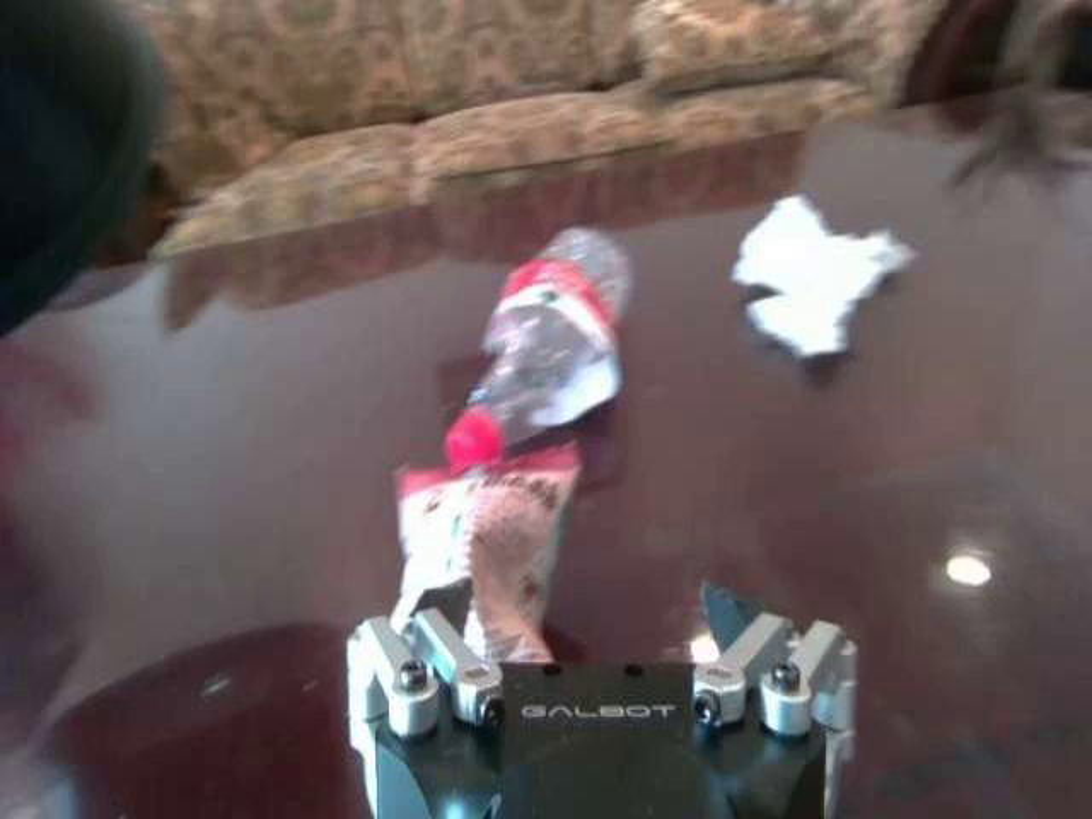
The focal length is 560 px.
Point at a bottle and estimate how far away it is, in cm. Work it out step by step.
Pixel: (558, 311)
Edges: (523, 440), (600, 232)
Span in the image = sqrt((600 - 523)^2 + (440 - 232)^2) = 222 px
True span: about 16.6 cm
Depth = focal length * true span / span in the image = 560 * 16.6 / 222 = 41.9 cm
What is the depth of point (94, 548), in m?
0.35
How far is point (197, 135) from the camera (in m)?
1.22
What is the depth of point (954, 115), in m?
0.86
